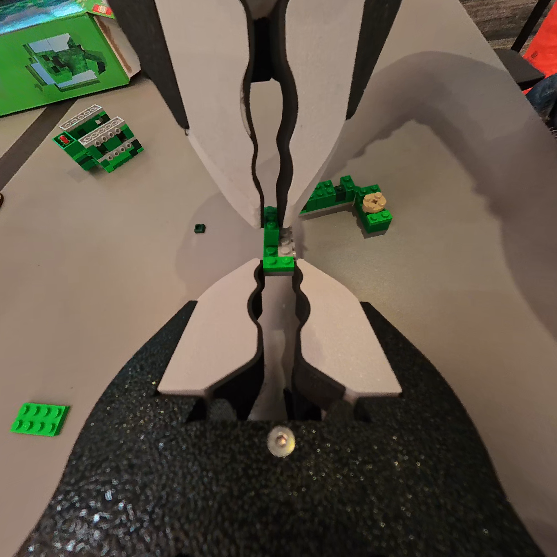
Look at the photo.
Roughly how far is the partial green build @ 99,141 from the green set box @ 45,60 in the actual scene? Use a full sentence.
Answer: The 3D distance between the partial green build @ 99,141 and the green set box @ 45,60 comes to 214 millimetres.
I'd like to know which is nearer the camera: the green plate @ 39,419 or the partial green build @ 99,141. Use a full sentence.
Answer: In the depth comparison of the green plate @ 39,419 and the partial green build @ 99,141, the closer one is the green plate.
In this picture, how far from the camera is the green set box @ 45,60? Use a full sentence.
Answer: The camera's distance to the green set box @ 45,60 comes out to 315 millimetres.
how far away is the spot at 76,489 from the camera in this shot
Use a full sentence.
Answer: The spot at 76,489 lies at roughly 46 millimetres from the camera.
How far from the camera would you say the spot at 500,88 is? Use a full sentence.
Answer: In this image, the depth of the spot at 500,88 is roughly 238 millimetres.
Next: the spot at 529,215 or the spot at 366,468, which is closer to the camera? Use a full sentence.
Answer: From the camera's viewpoint, the closer of the spot at 529,215 and the spot at 366,468 is the spot at 366,468.
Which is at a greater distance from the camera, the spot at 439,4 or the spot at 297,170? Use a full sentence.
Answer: Depth comparison of the spot at 439,4 and the spot at 297,170: the farther is the spot at 439,4.
